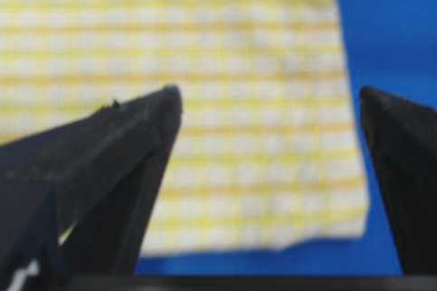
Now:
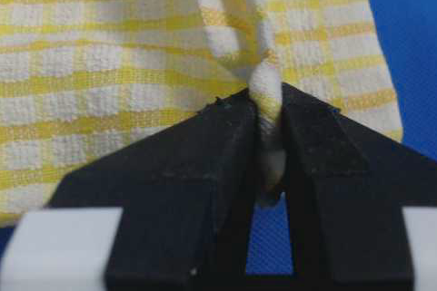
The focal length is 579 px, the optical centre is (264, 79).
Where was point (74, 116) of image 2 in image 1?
hidden
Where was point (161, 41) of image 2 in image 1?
hidden
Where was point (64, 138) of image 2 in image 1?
hidden
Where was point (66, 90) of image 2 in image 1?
hidden
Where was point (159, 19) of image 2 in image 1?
hidden
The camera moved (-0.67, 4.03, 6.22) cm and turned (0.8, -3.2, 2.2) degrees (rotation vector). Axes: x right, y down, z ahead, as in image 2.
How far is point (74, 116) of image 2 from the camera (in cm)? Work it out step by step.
Same point in image 1: hidden, so can't triangulate
Estimated depth: about 17.0 cm
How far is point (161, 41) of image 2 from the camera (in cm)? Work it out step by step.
Same point in image 1: hidden, so can't triangulate
Estimated depth: about 17.7 cm
